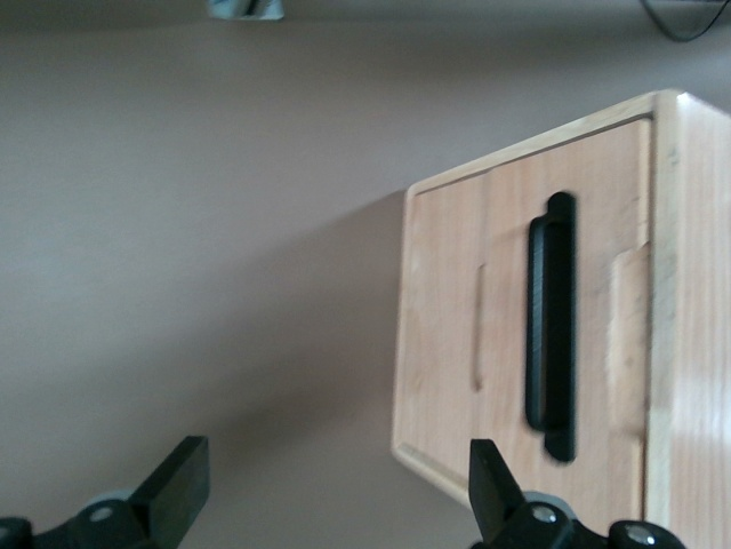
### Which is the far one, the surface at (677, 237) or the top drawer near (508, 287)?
The top drawer near (508, 287).

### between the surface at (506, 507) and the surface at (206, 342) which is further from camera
The surface at (206, 342).

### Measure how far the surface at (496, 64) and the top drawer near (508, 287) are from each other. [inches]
15.9 inches.

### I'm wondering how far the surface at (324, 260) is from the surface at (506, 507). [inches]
16.3 inches.

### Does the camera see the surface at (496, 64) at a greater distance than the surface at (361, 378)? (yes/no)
Yes.

